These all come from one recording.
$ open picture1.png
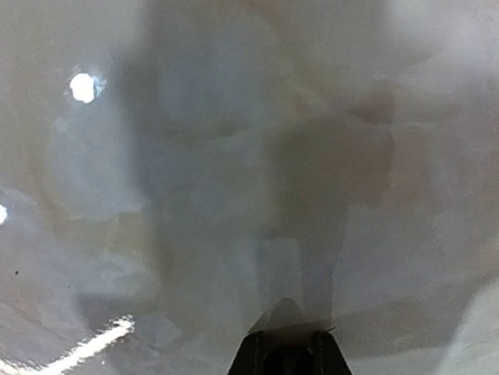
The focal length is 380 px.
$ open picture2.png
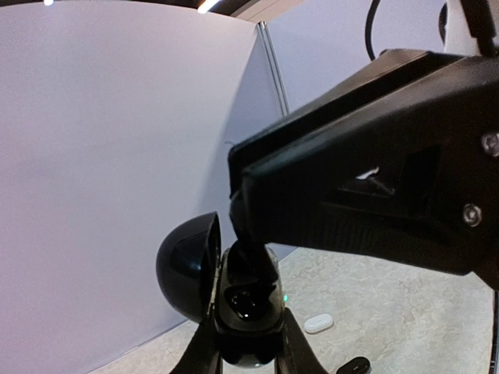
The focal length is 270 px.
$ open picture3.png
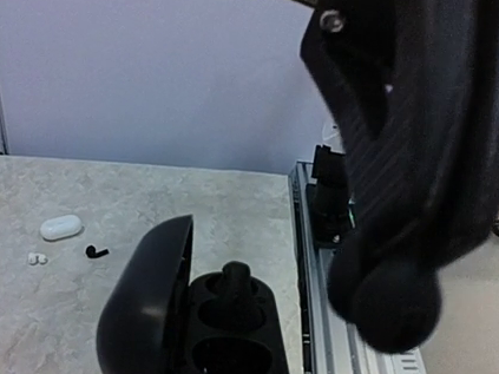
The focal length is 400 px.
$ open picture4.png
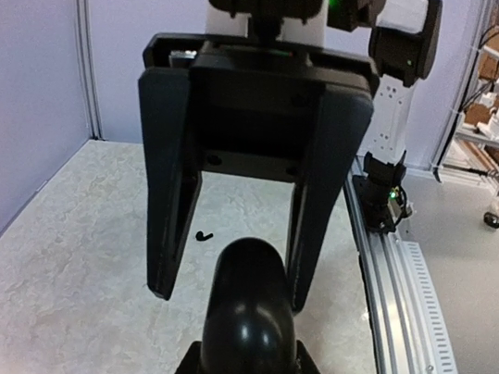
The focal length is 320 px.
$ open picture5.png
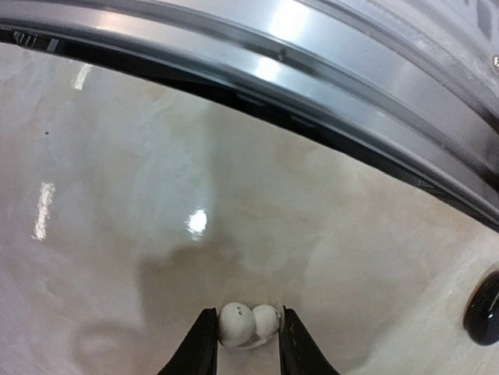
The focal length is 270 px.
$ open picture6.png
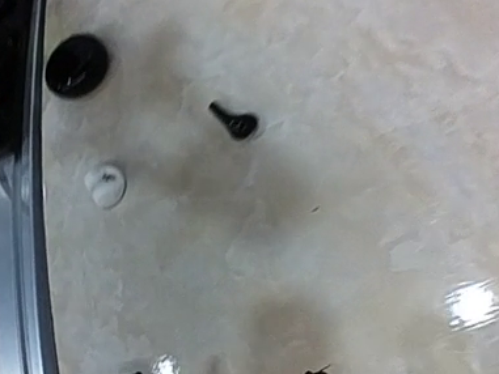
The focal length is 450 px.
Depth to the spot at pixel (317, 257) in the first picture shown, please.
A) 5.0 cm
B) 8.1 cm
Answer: B) 8.1 cm
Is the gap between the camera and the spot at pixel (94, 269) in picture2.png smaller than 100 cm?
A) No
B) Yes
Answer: B) Yes
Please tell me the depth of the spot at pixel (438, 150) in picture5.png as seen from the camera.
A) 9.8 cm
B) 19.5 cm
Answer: A) 9.8 cm
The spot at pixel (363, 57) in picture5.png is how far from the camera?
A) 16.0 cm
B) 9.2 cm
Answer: B) 9.2 cm
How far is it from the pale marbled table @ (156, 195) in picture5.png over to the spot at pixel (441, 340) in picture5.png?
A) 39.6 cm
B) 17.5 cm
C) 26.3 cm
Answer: B) 17.5 cm
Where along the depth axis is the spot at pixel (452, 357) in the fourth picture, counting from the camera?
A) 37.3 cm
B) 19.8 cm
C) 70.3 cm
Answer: A) 37.3 cm
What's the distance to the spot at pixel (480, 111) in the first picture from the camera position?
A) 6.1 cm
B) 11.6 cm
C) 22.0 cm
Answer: A) 6.1 cm
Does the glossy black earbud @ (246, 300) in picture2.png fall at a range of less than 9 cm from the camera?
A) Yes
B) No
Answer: A) Yes
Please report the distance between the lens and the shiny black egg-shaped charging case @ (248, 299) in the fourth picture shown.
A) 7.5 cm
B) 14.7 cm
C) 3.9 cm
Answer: A) 7.5 cm
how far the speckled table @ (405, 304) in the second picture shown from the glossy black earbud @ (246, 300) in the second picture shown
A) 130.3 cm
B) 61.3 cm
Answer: B) 61.3 cm
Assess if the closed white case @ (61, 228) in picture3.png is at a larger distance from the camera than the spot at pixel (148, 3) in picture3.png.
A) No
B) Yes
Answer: A) No
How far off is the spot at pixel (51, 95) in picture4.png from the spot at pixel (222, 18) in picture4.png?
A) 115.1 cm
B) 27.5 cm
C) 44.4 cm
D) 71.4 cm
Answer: D) 71.4 cm
